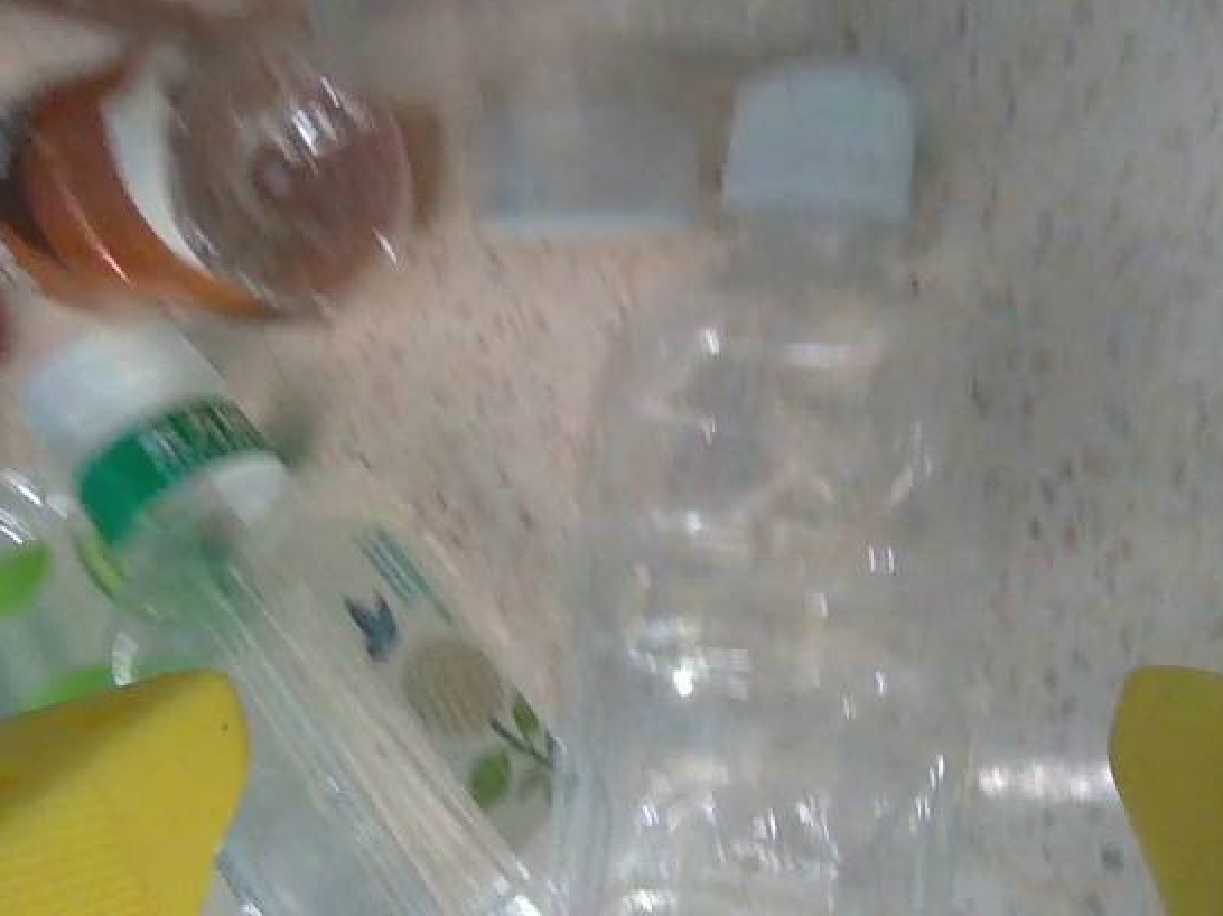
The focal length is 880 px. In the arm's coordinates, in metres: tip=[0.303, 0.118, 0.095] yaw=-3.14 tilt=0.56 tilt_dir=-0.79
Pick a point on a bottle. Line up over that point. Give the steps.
Bottle: pixel (764, 731)
Where the gripper would land: (848, 535)
Gap right in the image ≈ -0.017 m
Gap up in the image ≈ -0.043 m
Image right, in the arm's axes = (cos(yaw), sin(yaw)) = (cos(-3.14), sin(-3.14)) = (-1.000, -0.002)
Image up, in the arm's axes = (-sin(yaw), cos(yaw)) = (0.002, -1.000)
Move = gap right × image right + gap up × image up = -0.017 × (-1.000, -0.002) + (-0.043) × (0.002, -1.000) = (0.017, 0.043) m
Target = tip + move = (0.303, 0.118) + (0.017, 0.043) = (0.320, 0.161) m
Length of the move = √(0.017² + 0.043²) = 0.046 m
Lined up already (within 0.02 m)? 0.046 ≥ 0.02, so no
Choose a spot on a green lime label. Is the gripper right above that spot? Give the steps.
Green lime label: pixel (173, 446)
Where the gripper would land: (848, 535)
Gap right in the image ≈ -0.137 m
Gap up in the image ≈ 0.016 m
Image right, in the arm's axes = (cos(yaw), sin(yaw)) = (cos(-3.14), sin(-3.14)) = (-1.000, -0.002)
Image up, in the arm's axes = (-sin(yaw), cos(yaw)) = (0.002, -1.000)
Move = gap right × image right + gap up × image up = -0.137 × (-1.000, -0.002) + 0.016 × (0.002, -1.000) = (0.137, -0.016) m
Target = tip + move = (0.303, 0.118) + (0.137, -0.016) = (0.440, 0.102) m
Length of the move = √(0.137² + (-0.016)²) = 0.138 m
Lined up (within 0.02 m)? 0.138 ≥ 0.02, so no
